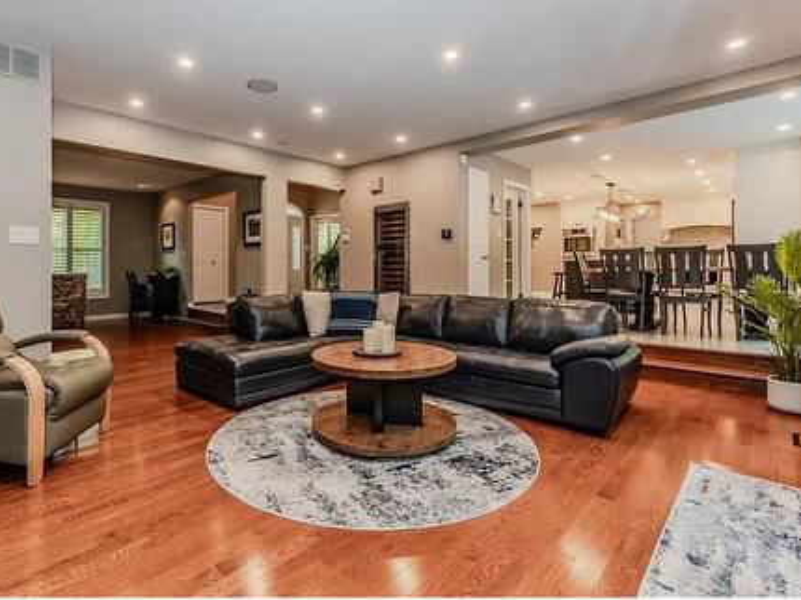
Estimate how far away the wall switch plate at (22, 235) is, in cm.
348.4
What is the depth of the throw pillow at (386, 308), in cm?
459.4
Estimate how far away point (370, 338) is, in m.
2.945
